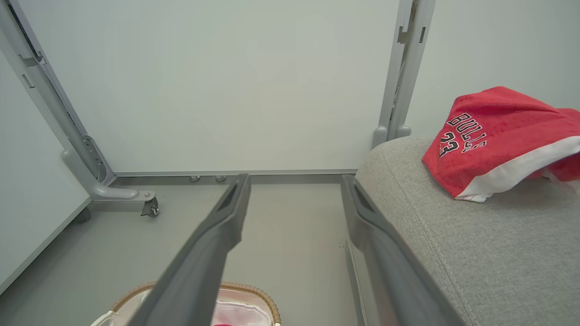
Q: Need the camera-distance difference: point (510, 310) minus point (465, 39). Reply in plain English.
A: Depth difference is -355 mm.
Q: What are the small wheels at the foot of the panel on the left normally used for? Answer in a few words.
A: Rolling the panel around
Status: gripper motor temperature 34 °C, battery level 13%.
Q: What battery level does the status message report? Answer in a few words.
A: 13%
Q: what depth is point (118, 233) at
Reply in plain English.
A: Somewhere near 665 mm.
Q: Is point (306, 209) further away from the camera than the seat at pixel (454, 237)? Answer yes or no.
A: Yes.
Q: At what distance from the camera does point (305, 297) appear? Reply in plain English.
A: That's 496 mm.
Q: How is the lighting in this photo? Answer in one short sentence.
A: The scene is evenly and brightly lit.
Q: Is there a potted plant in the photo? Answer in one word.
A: No
